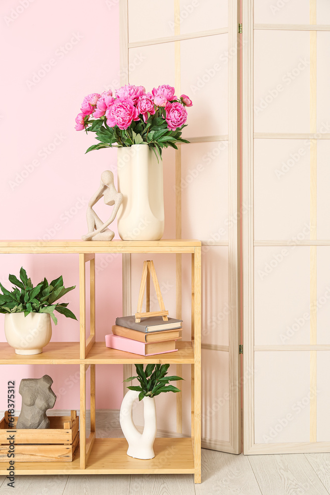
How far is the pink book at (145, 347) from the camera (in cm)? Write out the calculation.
Opposite edges: (105, 343), (177, 350)
Real size ≈ 28.9 cm
Size in pixels = √((177 − 105)² + (350 − 343)²) = 72 px
Focal length ≈ 440 px
Depth = focal length × real size ÷ size in pixels = 440 × 28.9 ÷ 72 = 176.6 cm
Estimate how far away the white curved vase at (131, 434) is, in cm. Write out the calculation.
Opposite edges: (136, 391), (136, 458)
Real size ≈ 27.2 cm
Size in pixels = 458 − 391 = 67 px
Depth = focal length × real size ÷ size in pixels = 440 × 27.2 ÷ 67 = 178.6 cm
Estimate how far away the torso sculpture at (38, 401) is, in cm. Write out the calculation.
Opposite edges: (44, 375), (44, 428)
Real size ≈ 22.3 cm
Size in pixels = 428 − 375 = 53 px
Depth = focal length × real size ÷ size in pixels = 440 × 22.3 ÷ 53 = 185.1 cm
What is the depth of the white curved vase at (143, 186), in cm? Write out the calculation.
Opposite edges: (140, 144), (140, 240)
Real size ≈ 38.8 cm
Size in pixels = 240 − 144 = 96 px
Depth = focal length × real size ÷ size in pixels = 440 × 38.8 ÷ 96 = 177.8 cm
